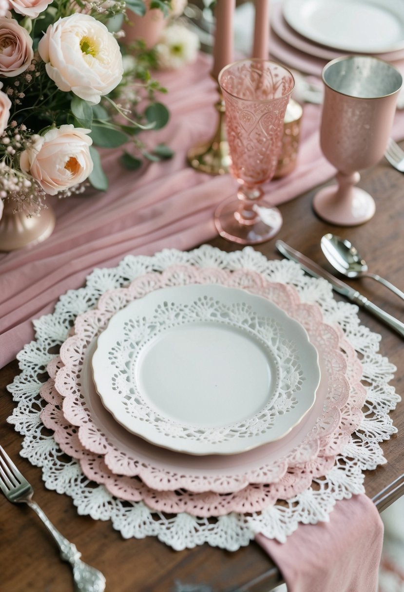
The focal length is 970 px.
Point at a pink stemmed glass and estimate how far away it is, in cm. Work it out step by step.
Position in the image: (253, 146)
Opposite edges: (246, 244), (259, 59)
Apparent span = √((259 − 246)² + (244 − 59)²) = 185 px
Actual span ≈ 20.6 cm
Distance = focal length × actual span ÷ apparent span = 970 × 20.6 ÷ 185 = 108.0 cm
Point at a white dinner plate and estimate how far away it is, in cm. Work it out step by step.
Position in the image: (205, 369)
Opposite edges: (92, 360), (319, 378)
Apparent span = √((319 − 92)² + (378 − 360)²) = 228 px
Actual span ≈ 21.9 cm
Distance = focal length × actual span ÷ apparent span = 970 × 21.9 ÷ 228 = 93.2 cm
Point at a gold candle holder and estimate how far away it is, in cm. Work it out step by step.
Position in the image: (213, 148)
Opposite edges: (206, 172), (218, 85)
Apparent span = √((218 − 206)² + (172 − 85)²) = 88 px
Actual span ≈ 10.9 cm
Distance = focal length × actual span ÷ apparent span = 970 × 10.9 ÷ 88 = 120.1 cm
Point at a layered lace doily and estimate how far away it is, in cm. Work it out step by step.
Position in the image: (183, 521)
Opposite edges: (14, 397), (390, 420)
Apparent span = √((390 − 14)² + (420 − 397)²) = 377 px
Actual span ≈ 34.9 cm
Distance = focal length × actual span ÷ apparent span = 970 × 34.9 ÷ 377 = 89.8 cm
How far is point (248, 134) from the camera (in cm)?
103.3
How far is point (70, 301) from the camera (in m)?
1.014
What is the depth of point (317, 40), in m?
1.334
